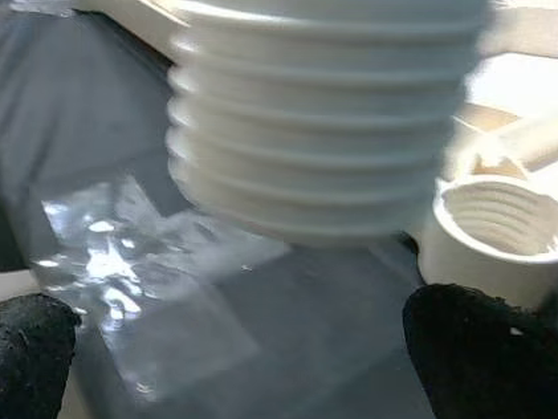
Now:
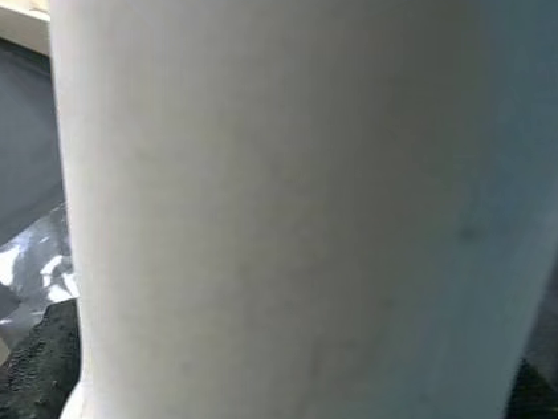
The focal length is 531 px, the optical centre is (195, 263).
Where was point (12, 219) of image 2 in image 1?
[77, 176]
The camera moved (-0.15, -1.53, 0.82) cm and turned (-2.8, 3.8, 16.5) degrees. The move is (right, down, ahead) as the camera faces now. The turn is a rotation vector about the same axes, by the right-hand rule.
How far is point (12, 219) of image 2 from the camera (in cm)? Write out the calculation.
In image 1: (77, 176)
Lens distortion: small
Corrected for the turn = (77, 176) rotated by (2.8, -3.8, -16.5) degrees = (15, 191)
Parallax in y = 191 - 219 = -28 px
Pixels from centre = 191 - 263 = -72 px
Depth = (focal length * move down - pixels from centre * move ahead) / parallax = (531 * (-1.53) - (-72) * 0.82) / (-28) = (-812.43 - (-59.04)) / (-28) = -753.39 / (-28) = 26.9 cm
